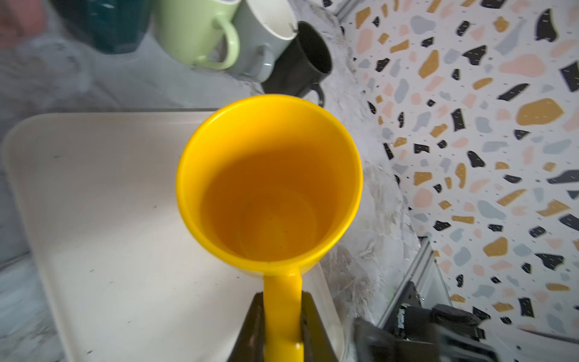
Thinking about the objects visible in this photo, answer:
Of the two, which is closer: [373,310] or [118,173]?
[118,173]

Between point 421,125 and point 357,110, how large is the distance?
0.691 feet

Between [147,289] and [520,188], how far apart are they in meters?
0.79

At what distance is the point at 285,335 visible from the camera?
2.70 inches

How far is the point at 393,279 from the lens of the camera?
0.48 m

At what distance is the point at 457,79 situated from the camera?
52.6cm

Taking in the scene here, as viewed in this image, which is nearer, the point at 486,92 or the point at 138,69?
the point at 138,69

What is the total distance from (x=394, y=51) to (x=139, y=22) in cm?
65.4

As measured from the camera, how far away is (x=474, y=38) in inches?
19.25

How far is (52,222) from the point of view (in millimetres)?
167

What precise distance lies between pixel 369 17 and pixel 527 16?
0.35 metres

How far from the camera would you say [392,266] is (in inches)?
19.19

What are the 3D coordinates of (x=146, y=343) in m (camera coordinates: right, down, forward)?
(-0.128, 0.131, 0.185)

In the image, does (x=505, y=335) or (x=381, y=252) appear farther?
(x=381, y=252)

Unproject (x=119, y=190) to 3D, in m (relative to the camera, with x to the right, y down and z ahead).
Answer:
(-0.163, 0.000, 0.199)

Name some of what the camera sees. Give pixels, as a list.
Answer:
- mug (269, 188)

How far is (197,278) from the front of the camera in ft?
0.73

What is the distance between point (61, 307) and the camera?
157 mm
